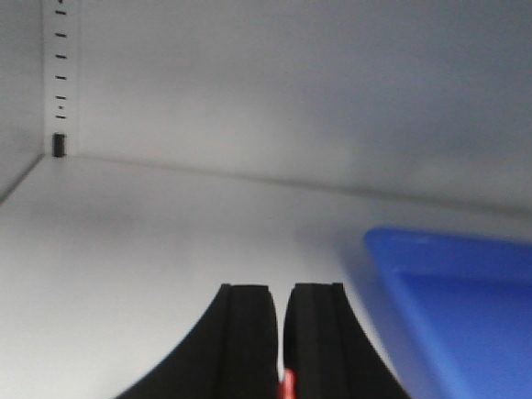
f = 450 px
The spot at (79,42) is 4.6 inches above the shelf.
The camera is 8.3 inches above the shelf.
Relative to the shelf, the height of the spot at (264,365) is 5.9 inches.
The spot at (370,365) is 6.0 inches above the shelf.
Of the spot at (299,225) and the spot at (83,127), the spot at (83,127) is higher.
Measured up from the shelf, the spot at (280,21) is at 6.8 inches.
